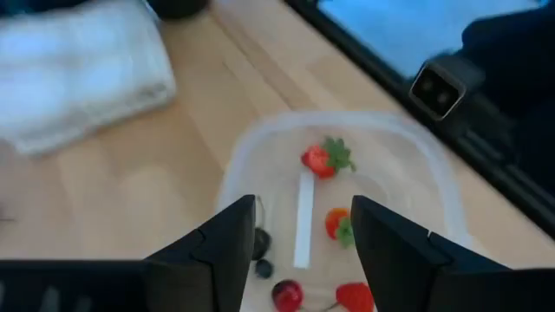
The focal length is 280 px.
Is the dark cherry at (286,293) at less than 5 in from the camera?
nope
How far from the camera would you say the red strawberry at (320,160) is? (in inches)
9.4 in
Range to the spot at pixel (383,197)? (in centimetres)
24.2 cm
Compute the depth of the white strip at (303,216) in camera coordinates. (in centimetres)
23.7 cm
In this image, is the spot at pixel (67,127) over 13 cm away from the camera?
yep
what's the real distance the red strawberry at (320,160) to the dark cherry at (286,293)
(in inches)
4.2 in
